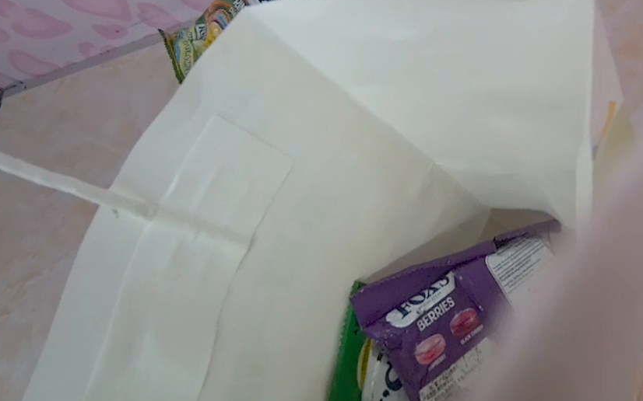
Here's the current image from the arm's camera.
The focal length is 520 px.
For this image, determine the depth of the spot at pixel [377, 308]. (Unit: m)
Answer:
0.270 m
How far is the spot at pixel [129, 261] from where the picture was taken, in m?
Answer:
0.208 m
Okay, how far behind the spot at pixel [279, 290] does the spot at pixel [26, 331] sit, in m?
Answer:
0.417 m
What's the distance from my viewpoint to the spot at pixel [71, 378], in m?
Answer:
0.205 m
